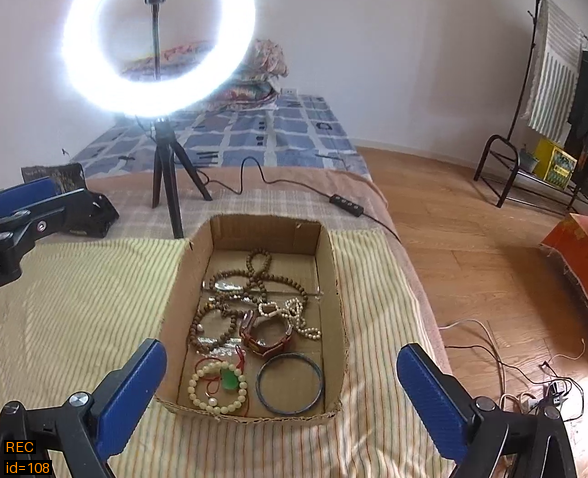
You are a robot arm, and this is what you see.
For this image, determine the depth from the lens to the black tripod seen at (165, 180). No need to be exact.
407 mm
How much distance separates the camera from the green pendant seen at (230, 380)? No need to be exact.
255 mm
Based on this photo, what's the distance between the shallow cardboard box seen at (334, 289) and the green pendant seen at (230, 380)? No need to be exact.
149 mm
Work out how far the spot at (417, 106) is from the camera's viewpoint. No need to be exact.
1527 mm
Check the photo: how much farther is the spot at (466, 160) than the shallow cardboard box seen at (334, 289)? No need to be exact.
1426 mm
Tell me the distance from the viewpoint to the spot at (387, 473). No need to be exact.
191 mm
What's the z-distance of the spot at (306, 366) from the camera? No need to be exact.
281 mm
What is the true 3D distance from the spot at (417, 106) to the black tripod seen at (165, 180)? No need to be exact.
1678 mm
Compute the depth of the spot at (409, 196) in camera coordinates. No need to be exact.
1288 mm
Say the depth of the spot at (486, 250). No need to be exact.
1025 mm
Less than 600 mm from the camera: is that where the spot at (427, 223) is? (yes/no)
No
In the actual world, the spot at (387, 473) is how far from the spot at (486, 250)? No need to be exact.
1143 mm
